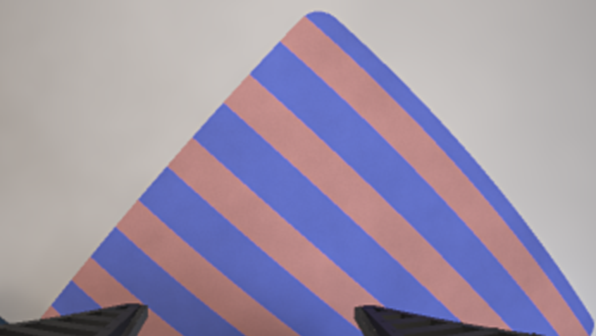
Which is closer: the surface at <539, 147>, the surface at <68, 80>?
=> the surface at <68, 80>
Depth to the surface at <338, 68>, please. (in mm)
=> 171 millimeters
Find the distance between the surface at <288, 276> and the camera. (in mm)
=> 174 millimeters
